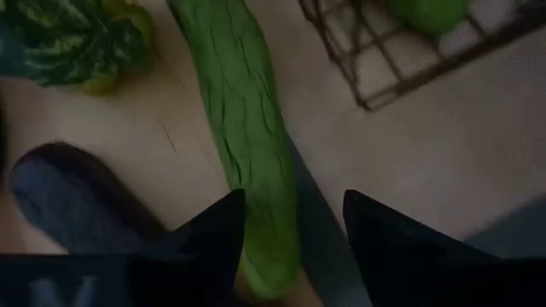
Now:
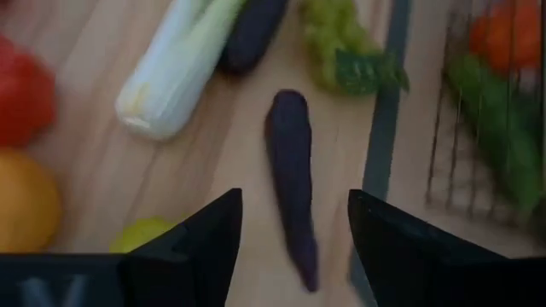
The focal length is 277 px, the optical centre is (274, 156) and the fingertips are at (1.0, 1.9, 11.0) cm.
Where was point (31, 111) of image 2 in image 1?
out of view
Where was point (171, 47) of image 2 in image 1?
out of view
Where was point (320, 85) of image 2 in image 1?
[103, 92]
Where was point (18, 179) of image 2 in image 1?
out of view
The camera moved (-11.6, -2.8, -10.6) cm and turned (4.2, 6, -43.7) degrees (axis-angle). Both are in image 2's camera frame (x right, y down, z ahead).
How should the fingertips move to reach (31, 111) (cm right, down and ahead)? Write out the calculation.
In image 1: out of view, so can't triangulate
Estimated depth ≈ 18.6 cm
Right of the camera ≈ -16.5 cm
Down from the camera ≈ -3.1 cm
From the fingertips = (right, down, depth) − fingertips = (-16.5, -3.1, 18.6) − (1.0, 1.9, 11.0) = (-17.5, -5.0, 7.6) cm
Would the fingertips close on that exact spot? no
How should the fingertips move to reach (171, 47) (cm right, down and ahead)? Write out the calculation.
In image 1: out of view, so can't triangulate
Estimated depth ≈ 20.3 cm
Right of the camera ≈ -7.7 cm
Down from the camera ≈ -8.0 cm
From the fingertips = (right, down, depth) − fingertips = (-7.7, -8.0, 20.3) − (1.0, 1.9, 11.0) = (-8.7, -9.9, 9.3) cm
Would the fingertips close on that exact spot? no
